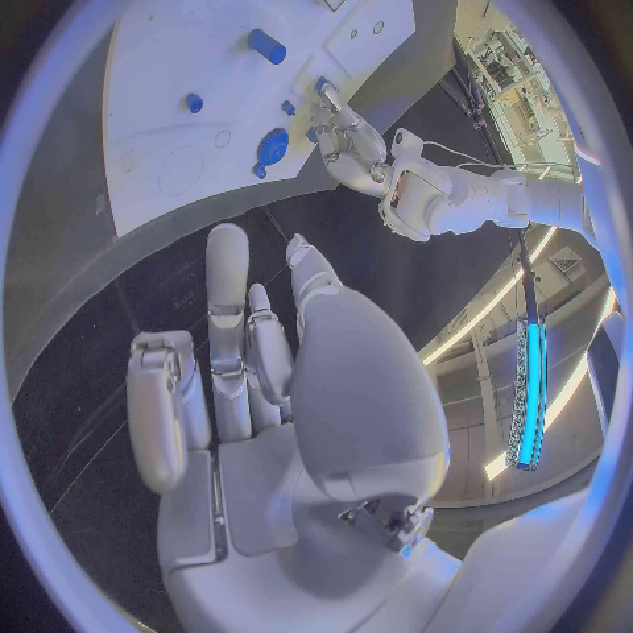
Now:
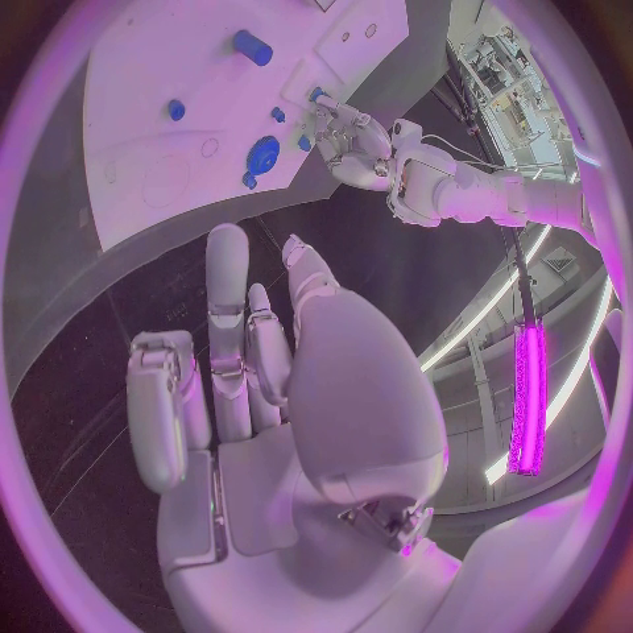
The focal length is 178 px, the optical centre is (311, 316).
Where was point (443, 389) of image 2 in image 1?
[446, 384]
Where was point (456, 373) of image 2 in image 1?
[459, 369]
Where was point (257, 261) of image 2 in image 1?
[264, 250]
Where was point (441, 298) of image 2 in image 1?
[445, 292]
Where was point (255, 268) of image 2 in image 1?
[260, 258]
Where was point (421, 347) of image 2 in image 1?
[424, 340]
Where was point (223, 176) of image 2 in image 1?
[235, 166]
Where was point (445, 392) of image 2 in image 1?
[447, 386]
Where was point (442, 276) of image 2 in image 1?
[447, 269]
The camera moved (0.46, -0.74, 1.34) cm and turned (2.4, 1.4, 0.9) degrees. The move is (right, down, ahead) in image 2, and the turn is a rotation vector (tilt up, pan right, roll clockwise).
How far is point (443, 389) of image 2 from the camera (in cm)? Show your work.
In image 1: (446, 384)
Lens distortion: too large to triangulate
Depth ≈ 229.7 cm
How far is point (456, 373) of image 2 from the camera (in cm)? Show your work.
In image 1: (459, 369)
Lens distortion: too large to triangulate
Depth ≈ 227.9 cm
